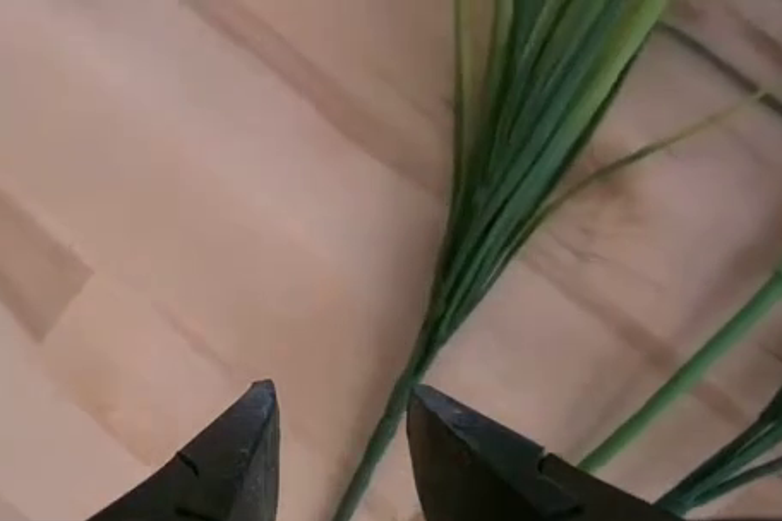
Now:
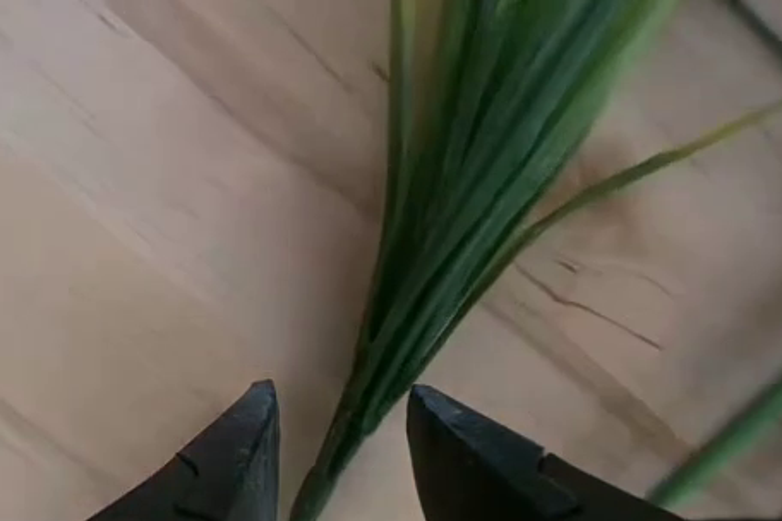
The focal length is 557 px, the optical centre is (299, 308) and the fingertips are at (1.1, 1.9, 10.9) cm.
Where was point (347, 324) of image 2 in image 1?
[425, 273]
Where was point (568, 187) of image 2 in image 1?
[581, 174]
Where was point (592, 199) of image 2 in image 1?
[597, 181]
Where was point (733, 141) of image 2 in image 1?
[702, 137]
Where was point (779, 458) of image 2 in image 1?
[759, 373]
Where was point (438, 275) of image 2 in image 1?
[486, 233]
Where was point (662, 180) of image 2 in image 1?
[651, 168]
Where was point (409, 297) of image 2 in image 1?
[466, 249]
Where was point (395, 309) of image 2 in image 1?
[457, 258]
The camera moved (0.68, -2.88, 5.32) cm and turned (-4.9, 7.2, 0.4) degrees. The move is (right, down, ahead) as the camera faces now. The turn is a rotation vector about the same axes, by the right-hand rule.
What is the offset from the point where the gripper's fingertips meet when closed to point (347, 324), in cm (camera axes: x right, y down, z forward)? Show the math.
In image 1: (425, 273)
Lens distortion: small
Corrected for the turn = (425, 273) rotated by (4.9, -7.2, -0.4) degrees = (353, 225)
Shift in y = 225 - 324 = -99 px
Pixels from centre = 225 - 308 = -83 px
Depth = (focal length * move down - pixels from centre * move ahead) / shift = (557 * (-2.88) - (-83) * 5.32) / (-99) = (-1604.16 - (-441.56)) / (-99) = -1162.6 / (-99) = 11.7 cm
Right of the camera = (x - centre x) * depth / focal length = (347 - 299) * 11.7 / 557 = 1.0 cm
Down from the camera = (y - centre y) * depth / focal length = (324 - 308) * 11.7 / 557 = 0.3 cm
From the fingertips = (right, down, depth) - fingertips = (1.0, 0.3, 11.7) - (1.1, 1.9, 10.9) = (-0.1, -1.6, 0.8) cm
Is that point where the fingertips would close? maybe
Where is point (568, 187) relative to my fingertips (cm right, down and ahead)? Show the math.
In image 1: (581, 174)
Lens distortion: small
Corrected for the turn = (581, 174) rotated by (4.9, -7.2, -0.4) degrees = (502, 129)
Shift in x = 502 - 568 = -66 px
Pixels from centre = 502 - 299 = 203 px
Depth = (focal length * move right - pixels from centre * move ahead) / shift = (557 * 0.68 - 203 * 5.32) / (-66) = (378.76 - 1079.96) / (-66) = -701.2 / (-66) = 10.6 cm
Right of the camera = (x - centre x) * depth / focal length = (568 - 299) * 10.6 / 557 = 5.1 cm
Down from the camera = (y - centre y) * depth / focal length = (187 - 308) * 10.6 / 557 = -2.3 cm
From the fingertips = (right, down, depth) - fingertips = (5.1, -2.3, 10.6) - (1.1, 1.9, 10.9) = (4.0, -4.2, -0.3) cm
Is that point where the fingertips would close? no
